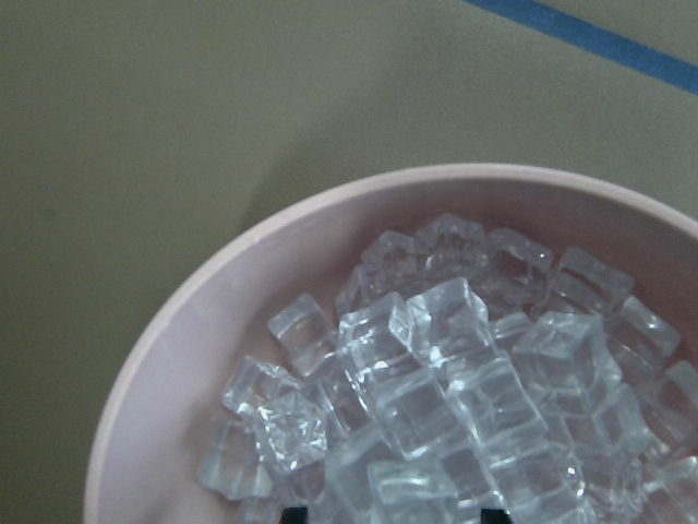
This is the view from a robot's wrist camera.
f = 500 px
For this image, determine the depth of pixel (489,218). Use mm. 160 millimetres
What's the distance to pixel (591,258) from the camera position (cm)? 16.1 centimetres
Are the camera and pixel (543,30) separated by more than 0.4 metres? no
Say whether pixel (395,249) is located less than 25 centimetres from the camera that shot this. yes
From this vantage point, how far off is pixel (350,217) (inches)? 5.5 inches
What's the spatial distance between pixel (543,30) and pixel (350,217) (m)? 0.131 metres
